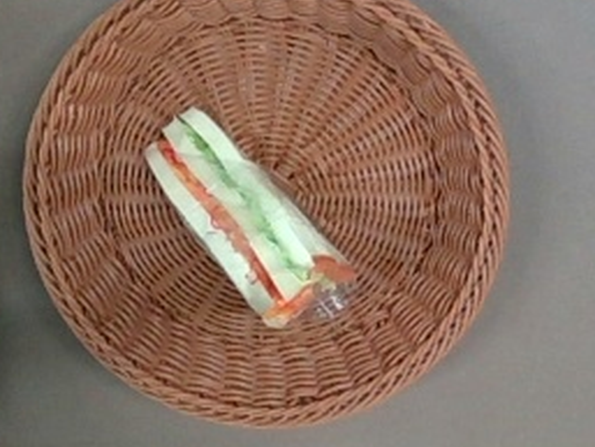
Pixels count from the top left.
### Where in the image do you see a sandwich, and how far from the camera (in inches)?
x=251, y=216, 19.9 inches

